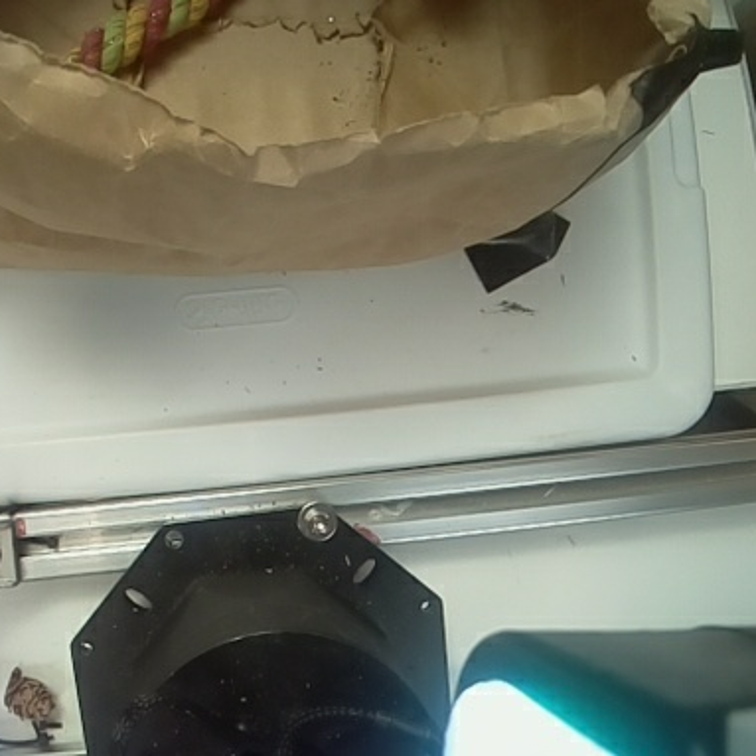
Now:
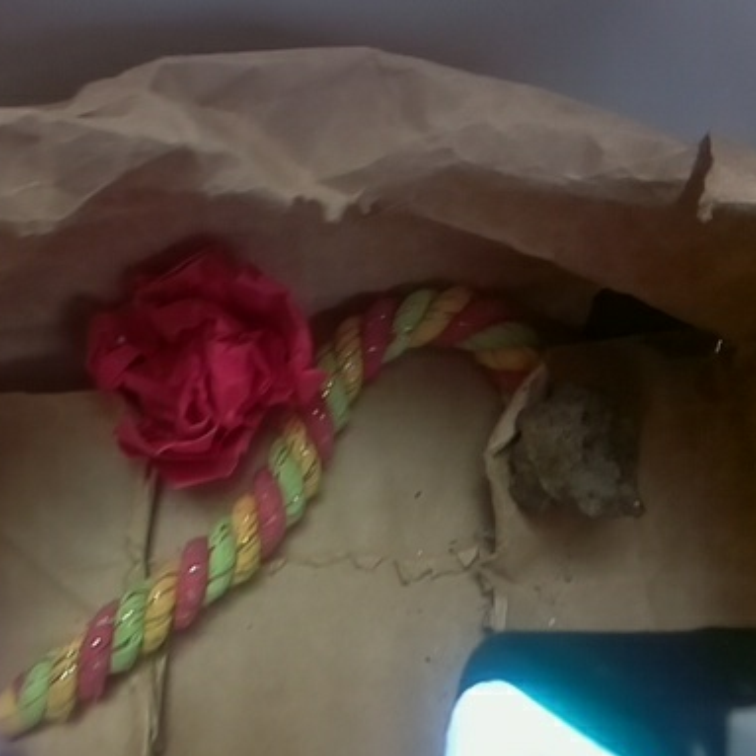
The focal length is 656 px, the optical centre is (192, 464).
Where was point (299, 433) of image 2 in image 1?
out of view
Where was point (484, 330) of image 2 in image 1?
out of view
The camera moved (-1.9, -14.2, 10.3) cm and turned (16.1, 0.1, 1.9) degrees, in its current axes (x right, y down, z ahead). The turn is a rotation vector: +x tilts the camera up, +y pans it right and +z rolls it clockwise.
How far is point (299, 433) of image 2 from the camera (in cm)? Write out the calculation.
Same point in image 1: out of view, so can't triangulate
Estimated depth ≈ 20.8 cm
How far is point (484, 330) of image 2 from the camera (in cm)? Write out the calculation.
Same point in image 1: out of view, so can't triangulate
Estimated depth ≈ 20.6 cm
